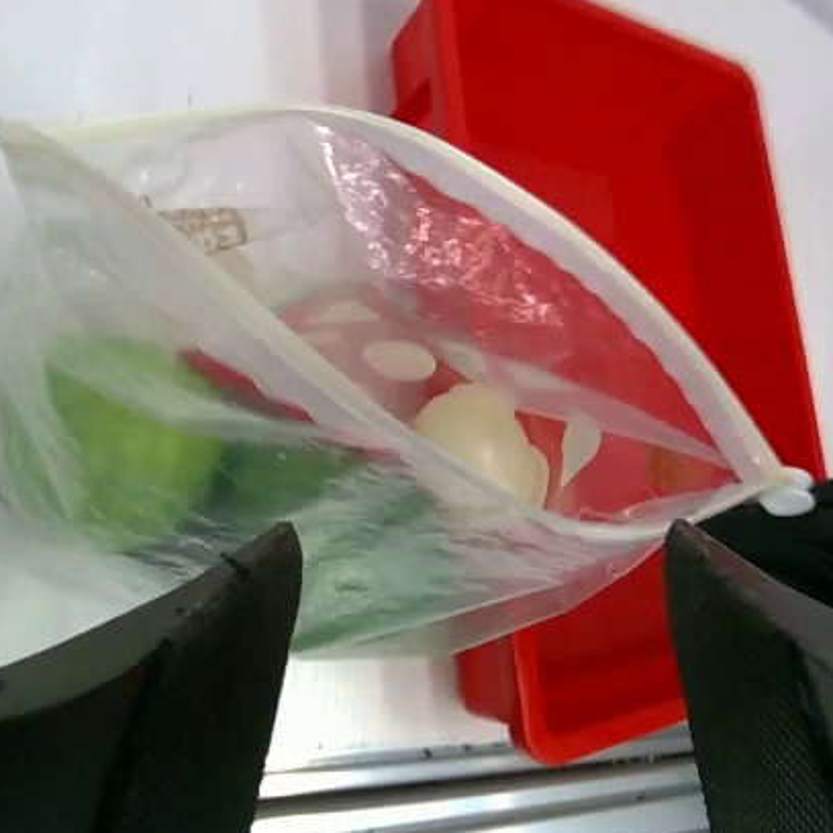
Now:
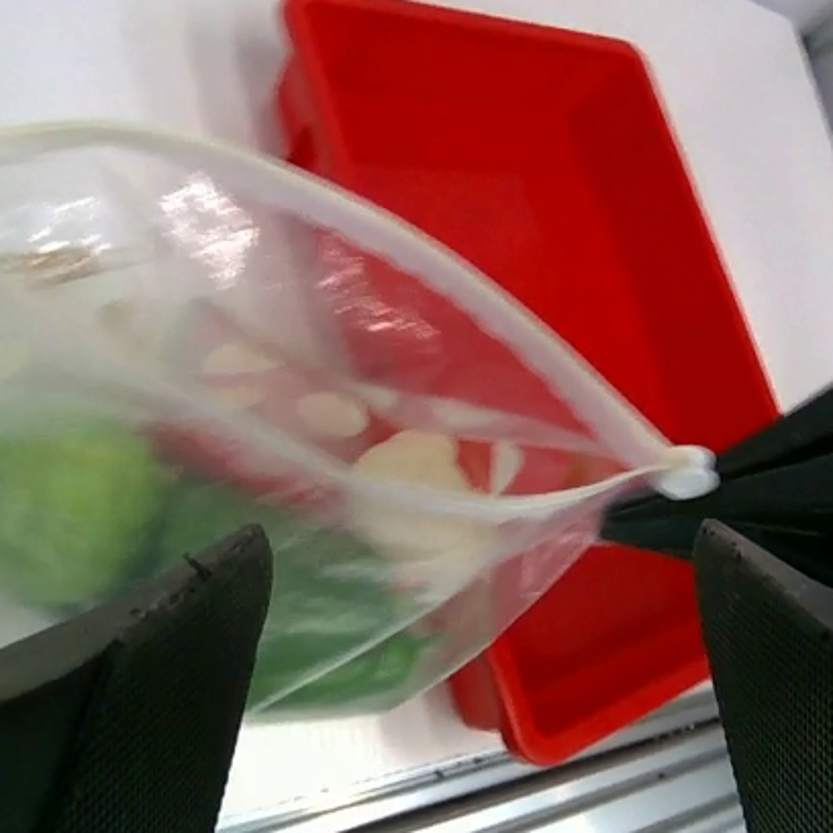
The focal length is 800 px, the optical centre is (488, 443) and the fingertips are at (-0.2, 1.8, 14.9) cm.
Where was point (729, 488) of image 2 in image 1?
[823, 515]
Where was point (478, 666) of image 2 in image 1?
[498, 650]
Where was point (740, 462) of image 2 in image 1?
out of view
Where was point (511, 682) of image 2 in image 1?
[529, 672]
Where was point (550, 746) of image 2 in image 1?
[555, 745]
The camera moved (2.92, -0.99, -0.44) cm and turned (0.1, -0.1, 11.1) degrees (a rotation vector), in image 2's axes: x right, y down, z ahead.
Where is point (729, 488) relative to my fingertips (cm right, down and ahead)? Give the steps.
In image 1: (823, 515)
Lens distortion: small
Without the rotation = (823, 515) rotated by (-0.1, 0.1, -11.1) degrees = (832, 450)
Parallax in x = 832 - 729 = 103 px
Pixels from centre = 832 - 488 = 344 px
Depth = (focal length · move right - pixels from centre · move ahead) / parallax = (800 · 2.92 - 344 · (-0.44)) / 103 = (2336 - (-151.36)) / 103 = 2487.36 / 103 = 24.1 cm
Right of the camera = (x - centre x) · depth / focal length = (729 - 488) · 24.1 / 800 = 7.3 cm
Down from the camera = (y - centre y) · depth / focal length = (488 - 443) · 24.1 / 800 = 1.4 cm
Offset = (right, down, depth) - fingertips = (7.3, 1.4, 24.1) - (-0.2, 1.8, 14.9) = (7.5, -0.4, 9.2) cm
Is that point where the fingertips would close? no
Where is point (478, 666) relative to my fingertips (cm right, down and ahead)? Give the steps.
In image 1: (498, 650)
Lens distortion: small
Without the rotation = (498, 650) rotated by (-0.1, 0.1, -11.1) degrees = (539, 646)
Parallax in x = 539 - 478 = 61 px
Pixels from centre = 539 - 488 = 51 px
Depth = (focal length · move right - pixels from centre · move ahead) / parallax = (800 · 2.92 - 51 · (-0.44)) / 61 = (2336 - (-22.44)) / 61 = 2358.44 / 61 = 38.7 cm
Right of the camera = (x - centre x) · depth / focal length = (478 - 488) · 38.7 / 800 = -0.5 cm
Down from the camera = (y - centre y) · depth / focal length = (666 - 443) · 38.7 / 800 = 10.8 cm
Offset = (right, down, depth) - fingertips = (-0.5, 10.8, 38.7) - (-0.2, 1.8, 14.9) = (-0.3, 9.0, 23.8) cm
Is that point where the fingertips would close? no
